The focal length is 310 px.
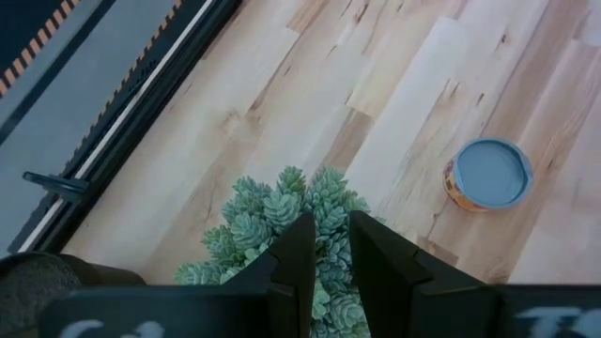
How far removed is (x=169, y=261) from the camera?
31.7 centimetres

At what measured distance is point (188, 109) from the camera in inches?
14.20

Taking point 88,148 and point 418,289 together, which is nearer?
point 418,289

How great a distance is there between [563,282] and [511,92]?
187 mm

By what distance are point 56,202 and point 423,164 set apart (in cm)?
39.6

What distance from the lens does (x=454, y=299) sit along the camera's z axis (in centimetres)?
4.4

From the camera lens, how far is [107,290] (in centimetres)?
3.5

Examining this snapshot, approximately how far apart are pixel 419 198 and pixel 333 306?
0.166 metres

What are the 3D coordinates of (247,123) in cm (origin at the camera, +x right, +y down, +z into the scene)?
(-6.3, -5.6, 34.5)

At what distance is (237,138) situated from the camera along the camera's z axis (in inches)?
13.48

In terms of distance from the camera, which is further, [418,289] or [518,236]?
[518,236]

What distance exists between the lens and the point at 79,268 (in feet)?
0.773

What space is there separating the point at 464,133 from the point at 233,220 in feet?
0.812

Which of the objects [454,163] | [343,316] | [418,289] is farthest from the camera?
[454,163]

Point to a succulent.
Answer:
[292, 211]

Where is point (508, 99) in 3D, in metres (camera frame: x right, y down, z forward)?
(0.213, -0.075, 0.312)

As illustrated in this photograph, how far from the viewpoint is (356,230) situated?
93 mm

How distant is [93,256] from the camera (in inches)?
12.98
